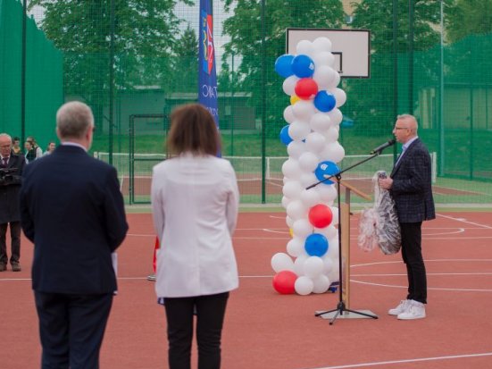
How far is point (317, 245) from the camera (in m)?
10.594
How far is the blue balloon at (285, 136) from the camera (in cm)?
1126.6
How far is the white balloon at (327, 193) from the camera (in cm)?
1069.5
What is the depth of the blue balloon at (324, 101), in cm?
1074.2
